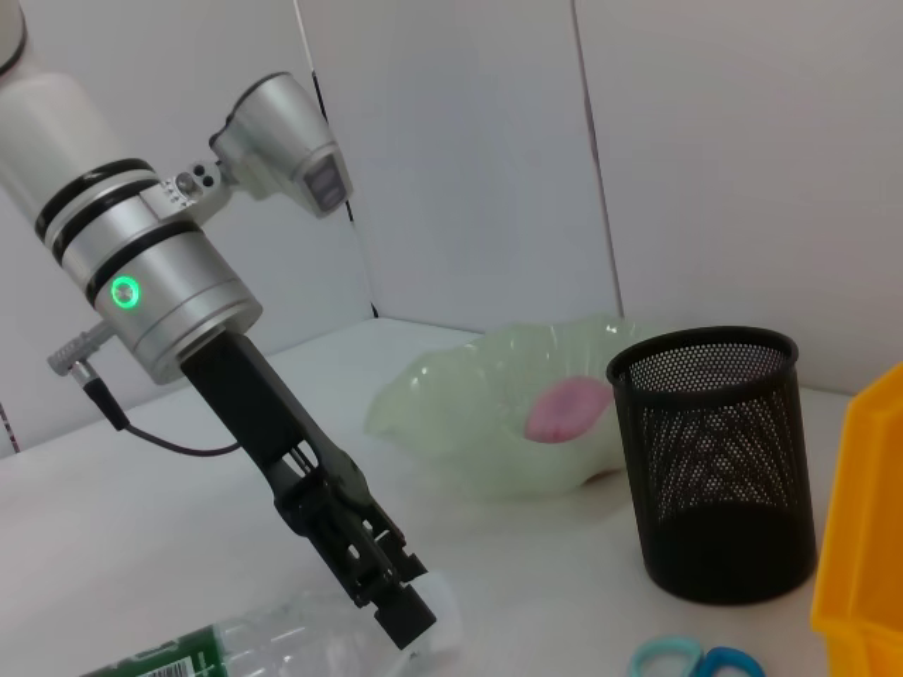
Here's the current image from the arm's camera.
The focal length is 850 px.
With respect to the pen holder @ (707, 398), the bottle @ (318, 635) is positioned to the left in the frame.
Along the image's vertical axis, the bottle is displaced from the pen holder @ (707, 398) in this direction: down.
